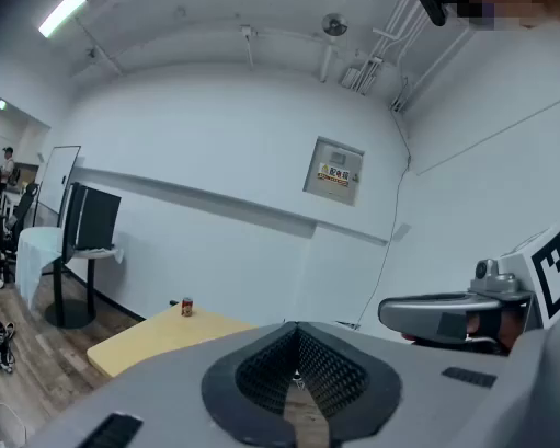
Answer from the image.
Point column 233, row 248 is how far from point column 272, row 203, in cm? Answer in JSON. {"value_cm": 51}
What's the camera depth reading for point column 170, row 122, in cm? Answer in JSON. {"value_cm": 142}
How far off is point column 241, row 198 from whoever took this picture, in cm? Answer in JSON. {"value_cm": 132}
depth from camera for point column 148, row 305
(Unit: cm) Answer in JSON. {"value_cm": 129}
